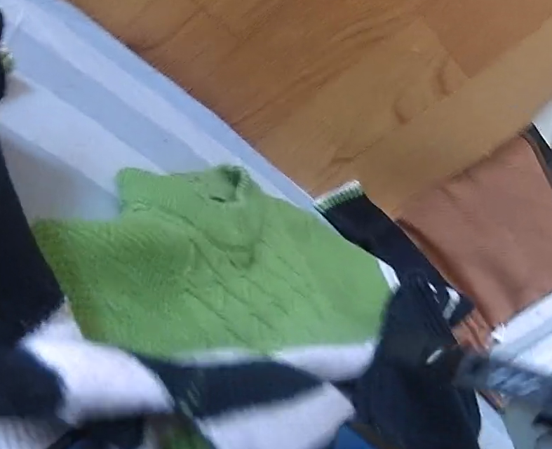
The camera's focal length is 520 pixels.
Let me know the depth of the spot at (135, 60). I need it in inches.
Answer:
17.3
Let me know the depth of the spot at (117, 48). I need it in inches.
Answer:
16.8
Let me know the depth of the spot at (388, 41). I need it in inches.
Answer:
19.0
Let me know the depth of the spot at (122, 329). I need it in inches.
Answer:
7.7
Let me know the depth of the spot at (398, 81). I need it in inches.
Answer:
20.1
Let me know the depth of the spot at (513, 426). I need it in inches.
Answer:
28.9
